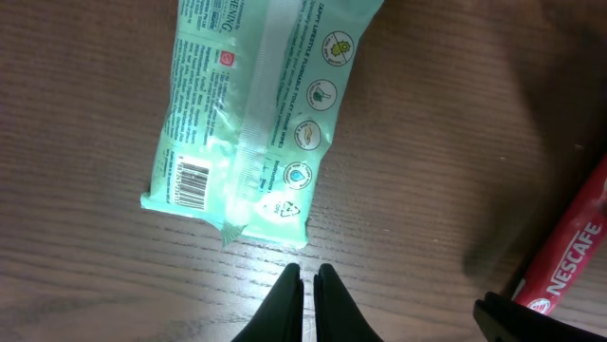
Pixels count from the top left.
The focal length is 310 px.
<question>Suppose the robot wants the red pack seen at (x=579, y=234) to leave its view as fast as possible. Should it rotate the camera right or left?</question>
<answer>left</answer>
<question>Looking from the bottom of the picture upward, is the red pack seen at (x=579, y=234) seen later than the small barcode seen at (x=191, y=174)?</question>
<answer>no</answer>
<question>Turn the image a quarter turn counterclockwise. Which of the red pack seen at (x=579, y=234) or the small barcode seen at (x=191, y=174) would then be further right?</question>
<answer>the red pack</answer>
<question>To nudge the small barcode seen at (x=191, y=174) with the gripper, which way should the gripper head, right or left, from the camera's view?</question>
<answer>left</answer>
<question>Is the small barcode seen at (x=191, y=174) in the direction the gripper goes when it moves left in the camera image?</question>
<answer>yes</answer>
